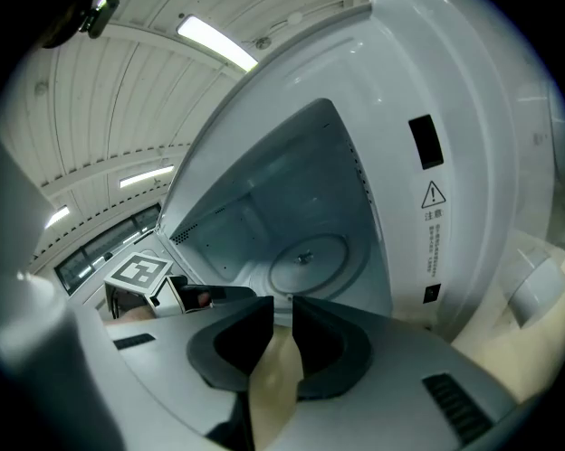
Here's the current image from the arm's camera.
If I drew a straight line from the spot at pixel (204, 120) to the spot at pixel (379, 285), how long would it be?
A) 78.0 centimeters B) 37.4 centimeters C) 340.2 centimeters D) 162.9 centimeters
C)
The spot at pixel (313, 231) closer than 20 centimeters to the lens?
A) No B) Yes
A)
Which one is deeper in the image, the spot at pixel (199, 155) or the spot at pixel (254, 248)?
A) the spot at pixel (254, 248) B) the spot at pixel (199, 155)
A)
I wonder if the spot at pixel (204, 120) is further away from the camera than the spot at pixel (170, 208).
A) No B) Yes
B)
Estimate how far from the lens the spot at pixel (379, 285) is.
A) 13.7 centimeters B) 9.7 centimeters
A)
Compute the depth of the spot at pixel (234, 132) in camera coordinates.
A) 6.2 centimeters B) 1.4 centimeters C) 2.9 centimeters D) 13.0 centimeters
A)
